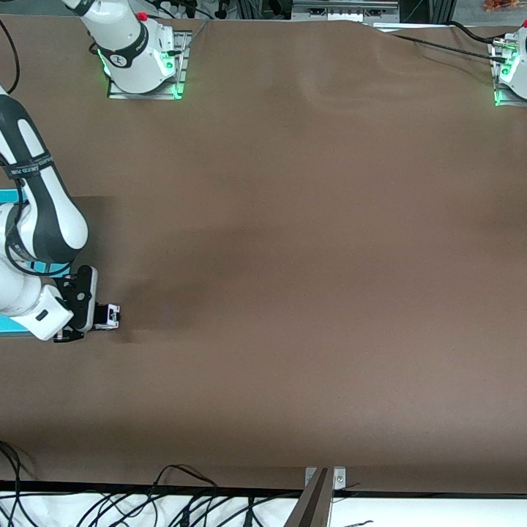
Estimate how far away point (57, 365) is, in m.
1.030
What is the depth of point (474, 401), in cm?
100.7
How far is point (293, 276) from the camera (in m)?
1.095
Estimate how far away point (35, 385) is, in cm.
101.7
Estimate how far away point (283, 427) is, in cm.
98.8
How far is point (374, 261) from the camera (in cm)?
110.5
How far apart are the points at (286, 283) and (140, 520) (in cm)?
55.5
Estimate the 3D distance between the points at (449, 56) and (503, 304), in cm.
68.9
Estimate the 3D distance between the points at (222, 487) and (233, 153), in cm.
76.6
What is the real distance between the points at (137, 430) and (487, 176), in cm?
98.0
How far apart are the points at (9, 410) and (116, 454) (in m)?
0.255
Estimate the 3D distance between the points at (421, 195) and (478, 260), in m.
0.209
